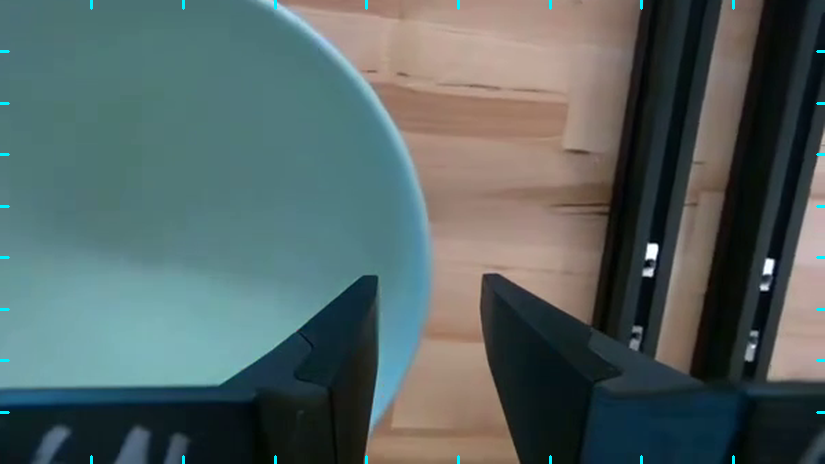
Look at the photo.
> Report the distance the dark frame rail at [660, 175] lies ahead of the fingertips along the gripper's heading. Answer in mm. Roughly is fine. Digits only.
86
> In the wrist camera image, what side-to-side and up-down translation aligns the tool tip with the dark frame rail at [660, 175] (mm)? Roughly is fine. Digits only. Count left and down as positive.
(-102, -6)
